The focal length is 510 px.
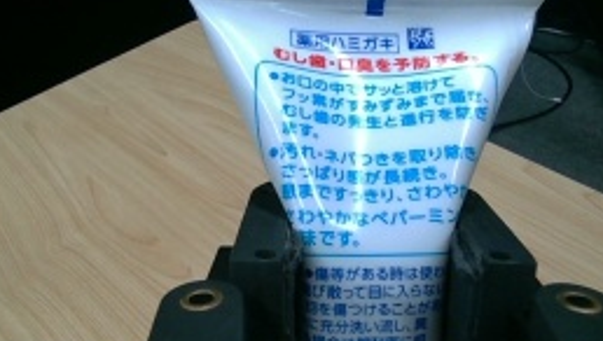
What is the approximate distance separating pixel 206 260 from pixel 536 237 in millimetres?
217

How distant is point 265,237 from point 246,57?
0.099ft

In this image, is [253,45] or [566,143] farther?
[566,143]

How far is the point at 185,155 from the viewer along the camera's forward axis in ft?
1.365

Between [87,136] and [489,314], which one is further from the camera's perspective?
[87,136]

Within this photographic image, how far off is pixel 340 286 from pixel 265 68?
38 millimetres

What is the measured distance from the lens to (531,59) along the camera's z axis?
169.7cm

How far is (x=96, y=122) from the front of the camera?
1.513 ft

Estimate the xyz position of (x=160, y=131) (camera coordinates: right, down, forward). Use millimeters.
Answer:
(-121, -32, 442)

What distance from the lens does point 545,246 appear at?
0.319 meters

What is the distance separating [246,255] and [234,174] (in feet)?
1.052

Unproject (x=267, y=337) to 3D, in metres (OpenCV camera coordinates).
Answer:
(-0.005, 0.026, 0.078)

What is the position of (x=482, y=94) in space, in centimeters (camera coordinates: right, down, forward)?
(3.0, -1.2, 8.3)

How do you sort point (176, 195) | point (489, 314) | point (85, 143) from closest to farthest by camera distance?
1. point (489, 314)
2. point (176, 195)
3. point (85, 143)

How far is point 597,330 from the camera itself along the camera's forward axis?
0.064m

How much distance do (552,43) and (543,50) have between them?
0.063m

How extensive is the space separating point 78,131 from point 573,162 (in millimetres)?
1267

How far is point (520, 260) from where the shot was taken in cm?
7.5

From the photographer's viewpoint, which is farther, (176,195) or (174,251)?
(176,195)

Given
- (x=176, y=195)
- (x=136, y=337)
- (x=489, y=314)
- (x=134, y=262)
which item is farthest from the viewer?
(x=176, y=195)

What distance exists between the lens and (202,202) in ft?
1.229

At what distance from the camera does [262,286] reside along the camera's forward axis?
7.6 cm

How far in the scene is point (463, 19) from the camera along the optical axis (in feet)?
0.275
